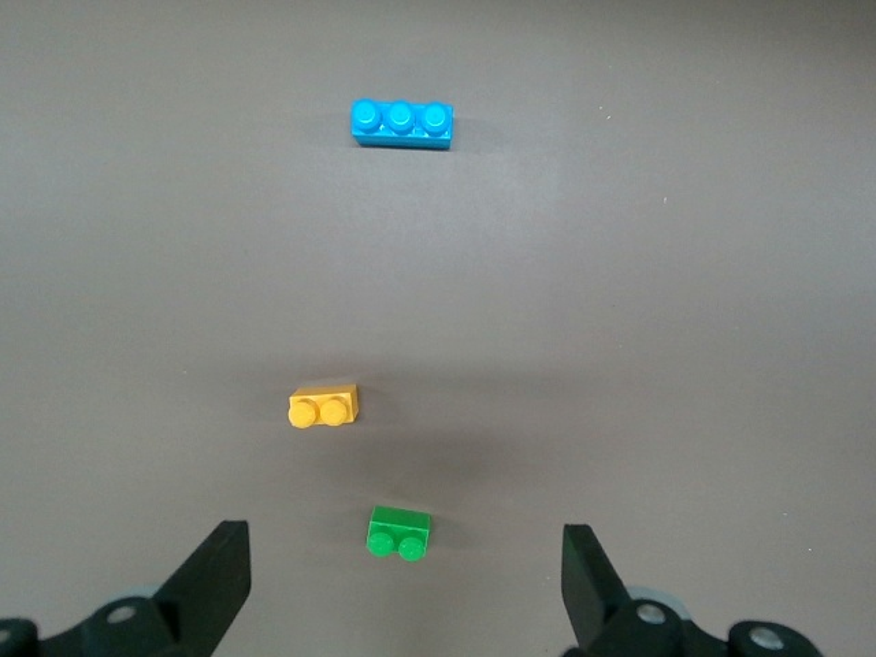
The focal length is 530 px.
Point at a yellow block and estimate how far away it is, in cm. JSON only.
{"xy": [333, 404], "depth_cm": 52.5}
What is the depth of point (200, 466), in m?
0.577
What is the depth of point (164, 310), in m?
0.552
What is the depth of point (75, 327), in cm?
55.3
